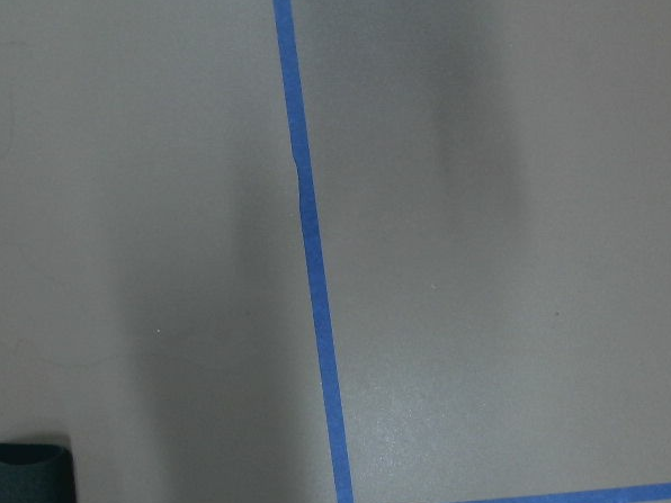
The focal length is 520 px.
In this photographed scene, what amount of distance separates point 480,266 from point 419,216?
0.148ft

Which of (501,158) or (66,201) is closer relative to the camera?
(501,158)

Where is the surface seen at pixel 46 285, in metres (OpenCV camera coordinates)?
(-0.175, 0.021, 0.316)

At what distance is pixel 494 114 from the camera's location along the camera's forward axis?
0.29m

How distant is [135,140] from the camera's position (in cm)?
30.7

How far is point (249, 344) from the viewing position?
31.0cm

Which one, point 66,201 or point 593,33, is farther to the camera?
point 66,201

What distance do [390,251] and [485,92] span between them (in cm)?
10.4

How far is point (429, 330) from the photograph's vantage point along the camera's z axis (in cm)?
30.1

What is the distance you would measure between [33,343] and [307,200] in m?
0.19

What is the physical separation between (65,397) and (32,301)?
0.206 ft

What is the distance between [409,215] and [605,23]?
150 millimetres

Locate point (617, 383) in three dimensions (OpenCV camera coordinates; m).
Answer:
(0.162, 0.076, 0.295)

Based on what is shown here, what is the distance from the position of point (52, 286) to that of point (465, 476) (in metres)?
0.27

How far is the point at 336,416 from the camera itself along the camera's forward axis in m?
0.31

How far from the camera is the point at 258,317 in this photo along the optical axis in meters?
0.31

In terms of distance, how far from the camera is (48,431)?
32.2 centimetres

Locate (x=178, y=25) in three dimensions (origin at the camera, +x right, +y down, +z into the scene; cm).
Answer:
(-9.0, -13.0, 30.1)

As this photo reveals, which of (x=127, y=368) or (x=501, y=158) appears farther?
(x=127, y=368)

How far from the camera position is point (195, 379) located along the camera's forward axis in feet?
1.03

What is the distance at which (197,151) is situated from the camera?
30.4 cm
